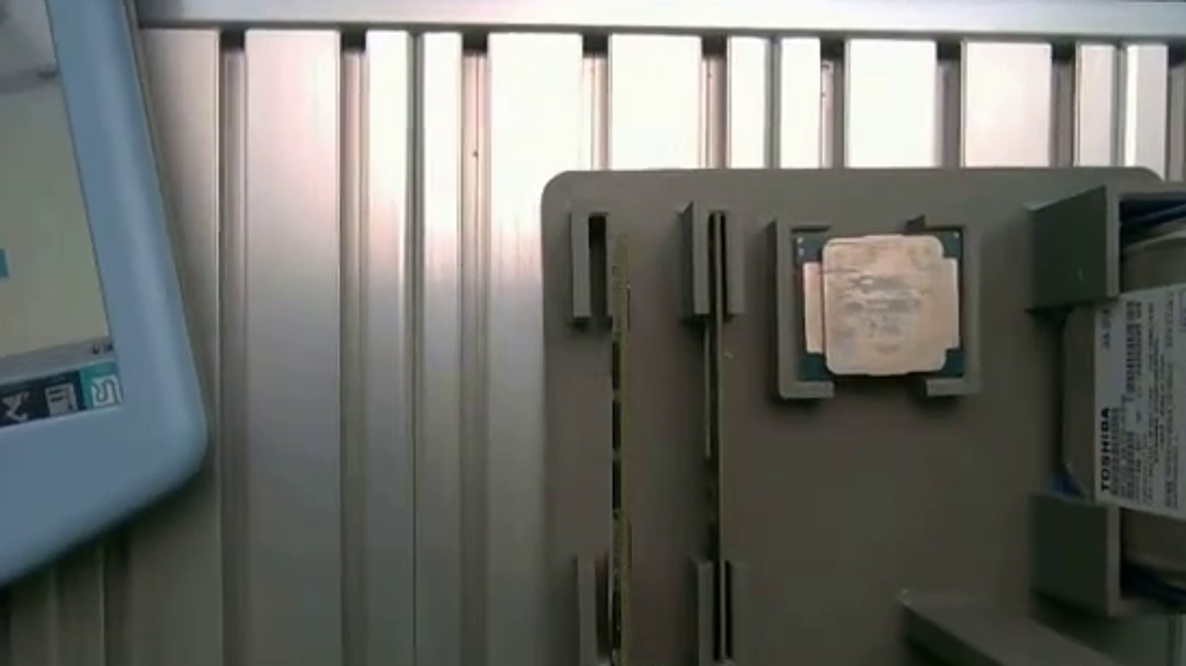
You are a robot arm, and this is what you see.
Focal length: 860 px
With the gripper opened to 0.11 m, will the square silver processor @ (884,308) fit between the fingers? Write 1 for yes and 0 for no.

1

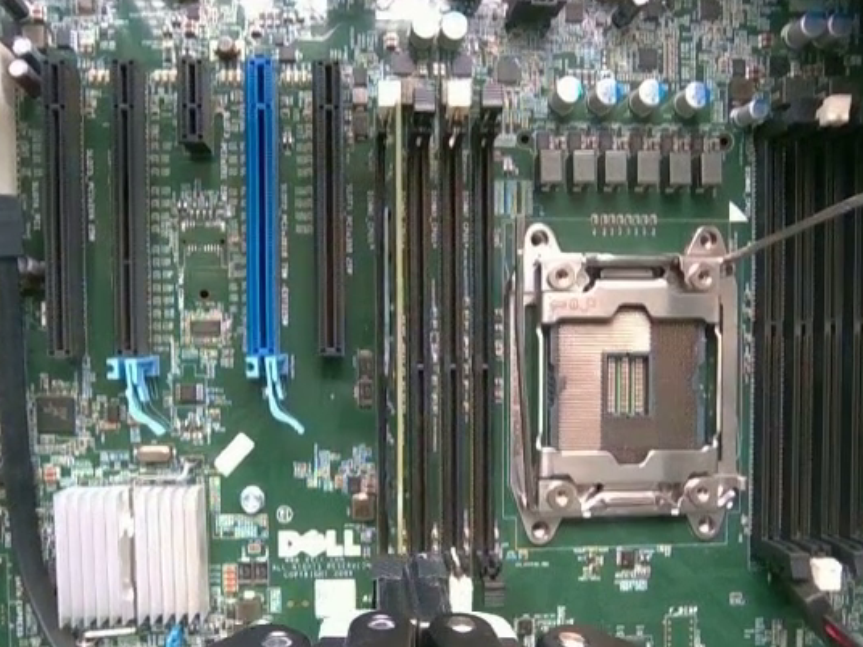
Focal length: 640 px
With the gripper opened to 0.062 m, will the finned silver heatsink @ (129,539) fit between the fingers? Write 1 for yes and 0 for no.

1

